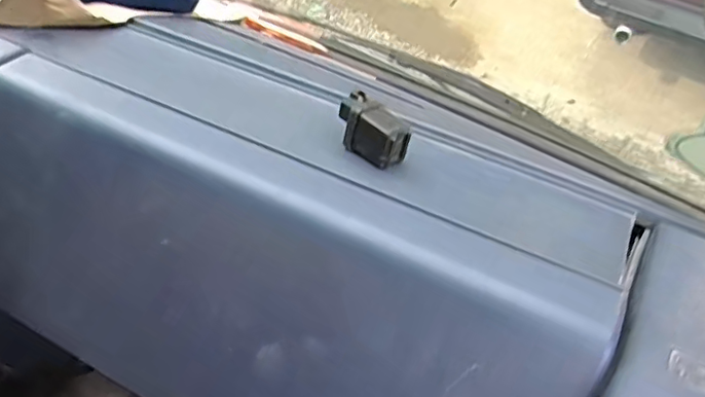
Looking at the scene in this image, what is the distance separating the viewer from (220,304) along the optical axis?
33.3 centimetres

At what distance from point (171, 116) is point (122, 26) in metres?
0.176

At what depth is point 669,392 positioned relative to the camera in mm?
247

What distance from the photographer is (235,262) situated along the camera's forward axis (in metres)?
0.327

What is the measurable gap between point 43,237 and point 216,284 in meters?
0.138

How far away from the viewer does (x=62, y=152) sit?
1.221ft

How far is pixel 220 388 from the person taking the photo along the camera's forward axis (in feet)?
1.167

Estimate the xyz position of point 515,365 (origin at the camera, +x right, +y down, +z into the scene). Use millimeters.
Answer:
(76, 78, 276)

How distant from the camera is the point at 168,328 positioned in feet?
1.164

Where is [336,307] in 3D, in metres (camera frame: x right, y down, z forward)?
(-0.008, 0.056, 0.302)

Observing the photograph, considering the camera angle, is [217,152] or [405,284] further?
[217,152]

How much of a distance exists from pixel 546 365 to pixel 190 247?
0.201 meters

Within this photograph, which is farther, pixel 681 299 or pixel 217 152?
pixel 217 152

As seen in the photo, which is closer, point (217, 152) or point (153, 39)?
point (217, 152)

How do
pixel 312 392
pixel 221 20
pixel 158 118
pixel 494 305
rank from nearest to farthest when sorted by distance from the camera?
pixel 494 305, pixel 312 392, pixel 158 118, pixel 221 20

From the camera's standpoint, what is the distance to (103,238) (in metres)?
0.364

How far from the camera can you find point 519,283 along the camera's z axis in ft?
0.941

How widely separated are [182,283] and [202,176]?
0.209 feet

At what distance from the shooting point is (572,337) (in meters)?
0.268

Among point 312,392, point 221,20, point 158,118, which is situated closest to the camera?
point 312,392

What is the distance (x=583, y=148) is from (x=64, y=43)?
1.451ft

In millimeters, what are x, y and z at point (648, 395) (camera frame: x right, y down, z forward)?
(124, 82, 246)

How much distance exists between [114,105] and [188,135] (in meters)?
0.060
